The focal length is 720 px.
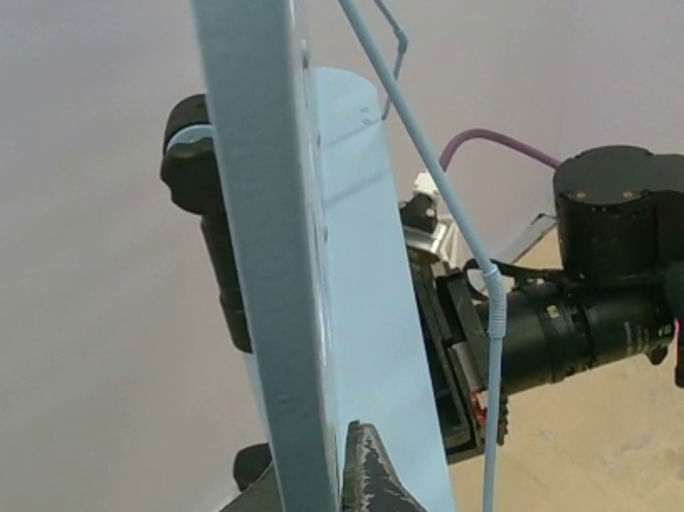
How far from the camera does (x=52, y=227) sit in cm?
49.6

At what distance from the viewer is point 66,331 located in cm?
53.1

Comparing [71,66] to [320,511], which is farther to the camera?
[71,66]

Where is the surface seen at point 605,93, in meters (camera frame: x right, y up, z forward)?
(0.331, 0.203, 0.906)

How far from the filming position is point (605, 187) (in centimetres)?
35.5

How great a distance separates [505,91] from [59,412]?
0.582 metres

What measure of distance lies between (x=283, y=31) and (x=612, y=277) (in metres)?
0.351

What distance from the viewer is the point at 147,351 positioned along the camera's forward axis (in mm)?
593

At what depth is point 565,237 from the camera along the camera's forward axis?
37.7cm

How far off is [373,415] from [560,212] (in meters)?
0.176

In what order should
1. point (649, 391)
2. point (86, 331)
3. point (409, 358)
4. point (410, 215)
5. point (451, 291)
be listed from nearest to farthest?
point (409, 358), point (451, 291), point (410, 215), point (86, 331), point (649, 391)

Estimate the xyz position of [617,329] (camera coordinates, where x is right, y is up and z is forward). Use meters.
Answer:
(0.148, -0.040, 0.380)

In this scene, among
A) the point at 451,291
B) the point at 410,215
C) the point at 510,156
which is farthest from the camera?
the point at 510,156

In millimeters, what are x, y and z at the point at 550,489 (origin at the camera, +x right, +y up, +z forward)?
(205, -230, 685)

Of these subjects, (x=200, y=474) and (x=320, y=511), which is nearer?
(x=320, y=511)

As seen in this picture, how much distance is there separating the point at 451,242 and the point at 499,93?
17.21 inches

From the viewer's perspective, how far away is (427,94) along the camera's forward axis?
739 millimetres

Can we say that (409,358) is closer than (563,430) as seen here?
Yes

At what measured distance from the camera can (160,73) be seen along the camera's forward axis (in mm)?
514

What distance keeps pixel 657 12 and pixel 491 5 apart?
0.675ft

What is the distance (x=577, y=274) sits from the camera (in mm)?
382

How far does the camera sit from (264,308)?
6.7 cm

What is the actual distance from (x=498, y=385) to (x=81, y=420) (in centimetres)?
36.0
